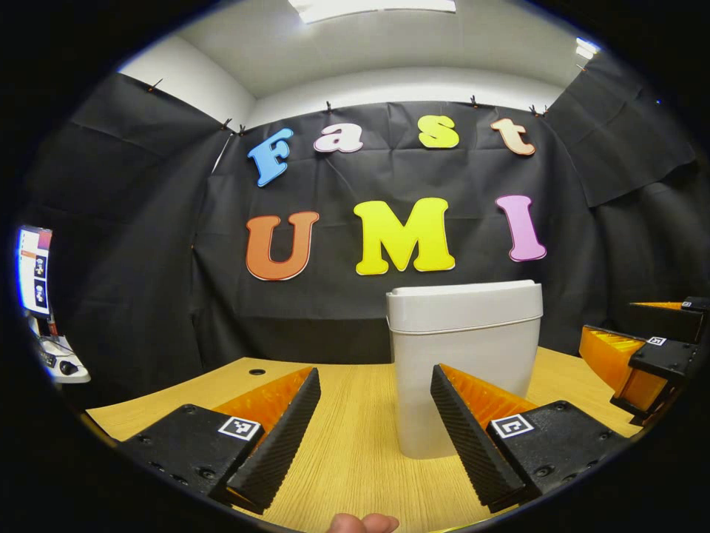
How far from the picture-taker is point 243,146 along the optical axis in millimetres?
911

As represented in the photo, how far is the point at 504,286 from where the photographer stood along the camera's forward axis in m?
0.202

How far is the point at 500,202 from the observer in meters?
0.699

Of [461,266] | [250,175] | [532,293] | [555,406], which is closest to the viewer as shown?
[555,406]

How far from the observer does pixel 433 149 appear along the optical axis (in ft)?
2.611

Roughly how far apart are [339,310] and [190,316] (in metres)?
0.591

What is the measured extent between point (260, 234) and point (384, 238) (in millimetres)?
446

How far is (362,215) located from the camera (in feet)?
2.542

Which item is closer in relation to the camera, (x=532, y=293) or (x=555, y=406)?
(x=555, y=406)

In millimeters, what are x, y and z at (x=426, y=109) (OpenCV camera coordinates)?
(306, -839, 834)

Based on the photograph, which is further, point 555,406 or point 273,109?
point 273,109

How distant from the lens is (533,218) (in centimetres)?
66.9

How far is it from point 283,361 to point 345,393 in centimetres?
32.1

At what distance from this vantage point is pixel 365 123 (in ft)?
2.832

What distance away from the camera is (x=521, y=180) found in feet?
2.327

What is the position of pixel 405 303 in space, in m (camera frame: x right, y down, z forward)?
(0.047, 0.039, 0.216)

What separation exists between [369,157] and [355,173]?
10.3 cm

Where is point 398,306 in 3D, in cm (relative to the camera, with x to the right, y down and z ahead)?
(4.1, 4.3, 22.0)

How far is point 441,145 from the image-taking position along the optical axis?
797 millimetres

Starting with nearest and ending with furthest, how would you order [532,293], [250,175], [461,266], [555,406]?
[555,406] → [532,293] → [461,266] → [250,175]

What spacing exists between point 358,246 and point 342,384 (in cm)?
47.5

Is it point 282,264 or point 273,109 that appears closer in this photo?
point 282,264

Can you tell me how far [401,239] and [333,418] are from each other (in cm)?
60.7
